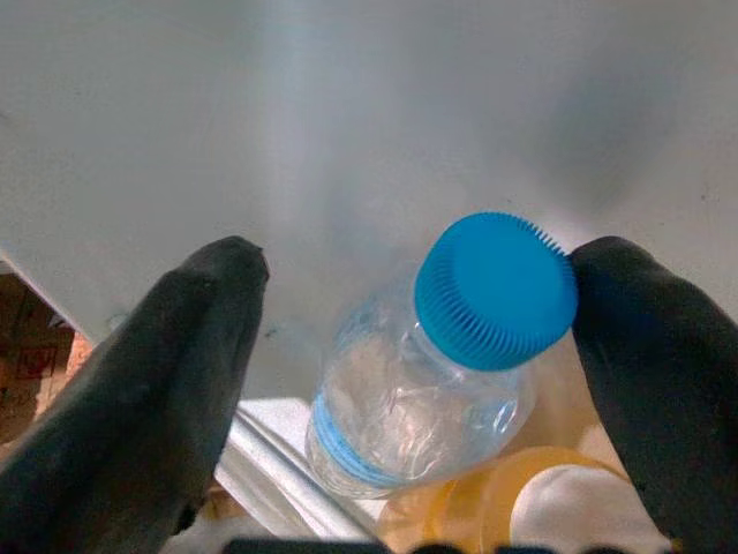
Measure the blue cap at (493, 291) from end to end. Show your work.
True size: about 2.6 cm
Endpoints: (439, 237), (546, 345)
Size in pixels = sqrt((546 - 439)^2 + (345 - 237)^2) = 152 px
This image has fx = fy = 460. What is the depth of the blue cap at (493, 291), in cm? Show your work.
Depth = focal length * true size / size in pixels = 460 * 2.6 / 152 = 7.9 cm
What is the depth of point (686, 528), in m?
0.07
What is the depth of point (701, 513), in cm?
6.5
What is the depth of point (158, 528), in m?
0.06
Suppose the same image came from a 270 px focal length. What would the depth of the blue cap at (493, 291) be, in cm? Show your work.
Depth = focal length * true size / size in pixels = 270 * 2.6 / 152 = 4.6 cm
